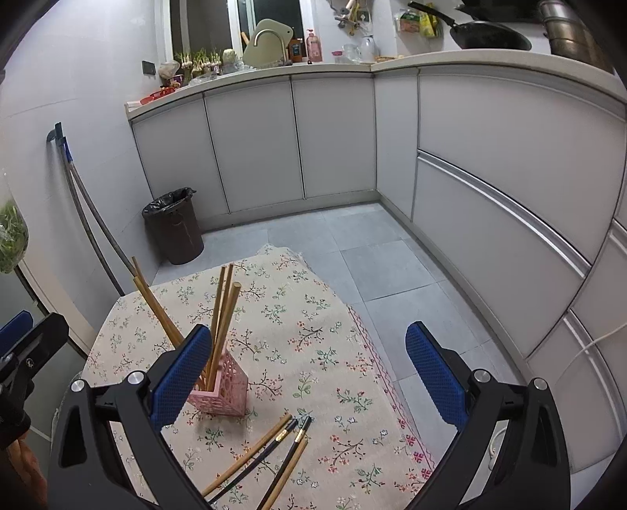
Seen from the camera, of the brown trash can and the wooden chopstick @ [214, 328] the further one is the brown trash can.
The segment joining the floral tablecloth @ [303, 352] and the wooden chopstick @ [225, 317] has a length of 18.8 cm.
